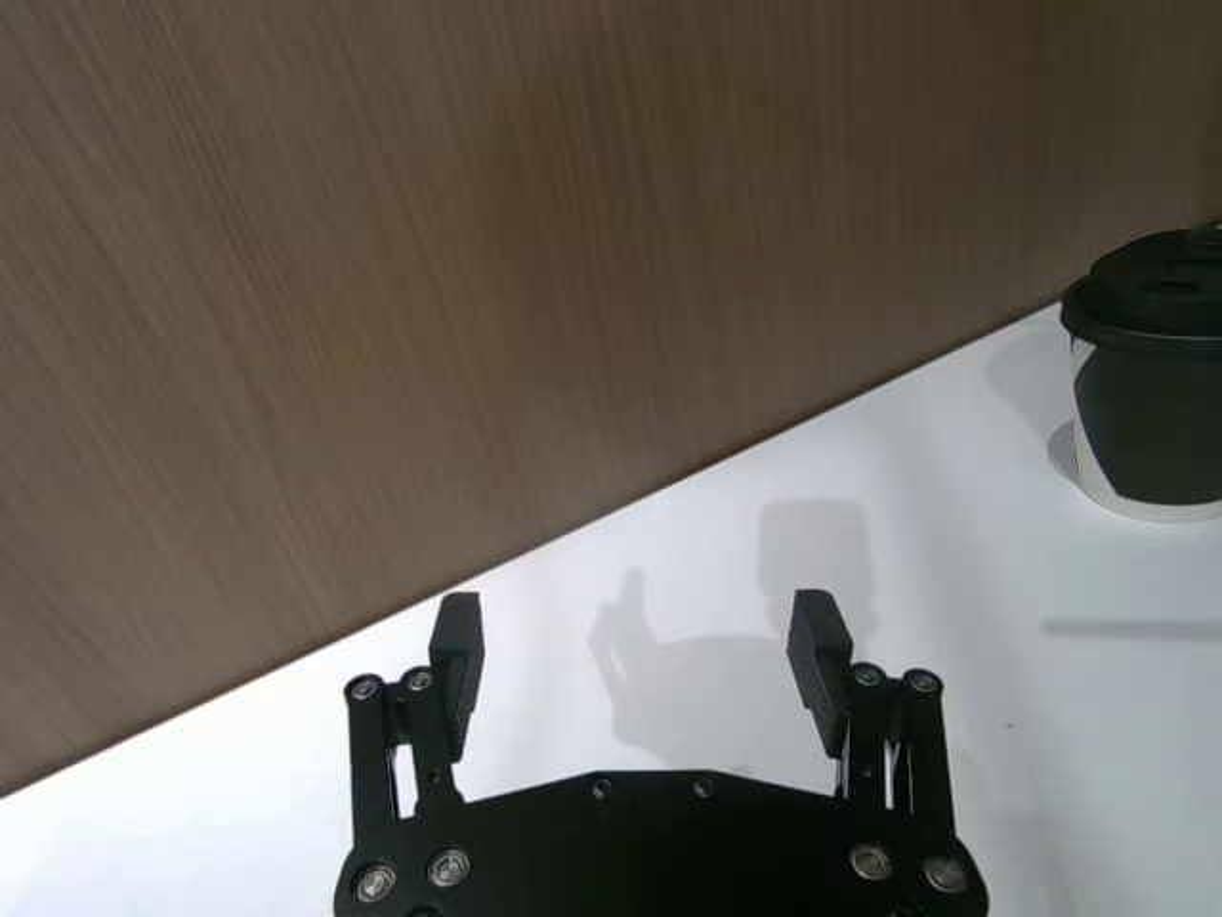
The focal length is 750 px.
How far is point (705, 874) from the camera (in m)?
0.11
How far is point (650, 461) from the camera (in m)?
0.42
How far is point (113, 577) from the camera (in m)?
0.31
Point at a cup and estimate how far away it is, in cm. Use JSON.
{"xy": [1156, 373], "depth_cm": 29.2}
